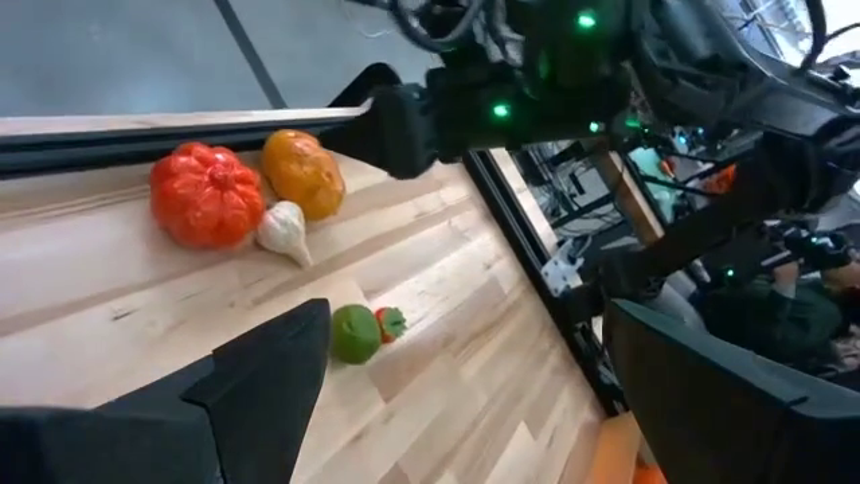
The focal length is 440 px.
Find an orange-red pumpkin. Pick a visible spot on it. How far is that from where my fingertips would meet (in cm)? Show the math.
Where the fingertips would meet: at (473, 322), depth ≈ 11.0 cm
Orange-red pumpkin: at (207, 206), depth ≈ 30.5 cm
Ahead = object depth − fingertip depth = 30.5 − 11.0 = 19.5 cm
Right of the fingertips ≈ -16.9 cm
Down from the fingertips ≈ -4.7 cm
Distance = √(ahead² + right² + down²) = √(19.5² + (-16.9)² + (-4.7)²) = 26.2 cm
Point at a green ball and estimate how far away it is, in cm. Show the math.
Pixel: (356, 334)
Edge pixels: (356, 304), (356, 363)
Apparent size = 363 − 304 = 59 px
True size ≈ 5.0 cm
Depth = focal length × true size / apparent size = 440 × 5.0 / 59 = 37.3 cm
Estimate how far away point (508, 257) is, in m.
0.690
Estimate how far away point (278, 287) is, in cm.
37.9
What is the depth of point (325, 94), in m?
1.940
